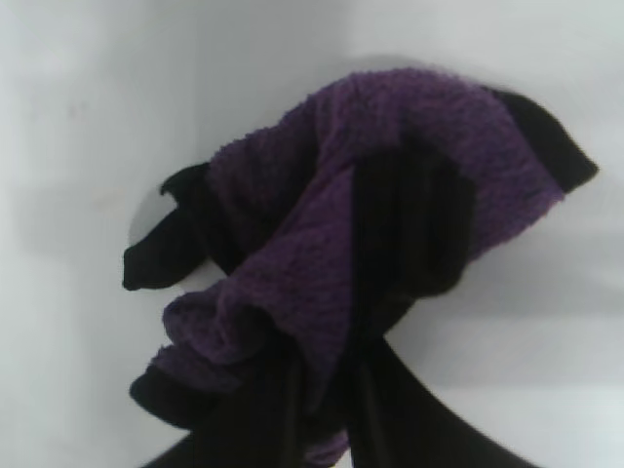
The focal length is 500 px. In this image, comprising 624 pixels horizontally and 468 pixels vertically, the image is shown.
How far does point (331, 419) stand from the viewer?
10.5 centimetres

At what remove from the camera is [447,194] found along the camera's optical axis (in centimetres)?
10.9

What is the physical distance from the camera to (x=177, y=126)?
0.451 feet

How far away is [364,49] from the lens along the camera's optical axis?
119mm

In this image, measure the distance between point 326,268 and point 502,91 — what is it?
0.183ft

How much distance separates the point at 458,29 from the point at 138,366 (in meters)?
0.14

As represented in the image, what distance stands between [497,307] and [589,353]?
22 millimetres

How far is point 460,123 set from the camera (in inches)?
4.29

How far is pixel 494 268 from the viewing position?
0.12m

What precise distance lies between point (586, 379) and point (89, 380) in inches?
5.94

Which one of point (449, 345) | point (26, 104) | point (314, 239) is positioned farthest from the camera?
point (26, 104)

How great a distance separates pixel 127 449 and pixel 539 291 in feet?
0.47

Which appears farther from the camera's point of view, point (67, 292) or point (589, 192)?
point (67, 292)

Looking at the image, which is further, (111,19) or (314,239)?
(111,19)

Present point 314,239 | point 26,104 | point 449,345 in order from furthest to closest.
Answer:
point 26,104
point 449,345
point 314,239

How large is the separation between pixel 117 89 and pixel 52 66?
23 millimetres

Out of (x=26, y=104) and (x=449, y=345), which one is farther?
(x=26, y=104)

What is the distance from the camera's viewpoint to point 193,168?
13.5cm

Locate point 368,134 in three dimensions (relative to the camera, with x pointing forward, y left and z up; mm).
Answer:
(109, -12, 19)

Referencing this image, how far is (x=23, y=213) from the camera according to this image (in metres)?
0.16

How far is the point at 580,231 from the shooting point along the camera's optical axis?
0.11 metres

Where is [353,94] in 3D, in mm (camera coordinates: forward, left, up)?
(111, -8, 29)

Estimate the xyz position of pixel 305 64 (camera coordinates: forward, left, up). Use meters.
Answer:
(0.124, 0.002, 0.039)
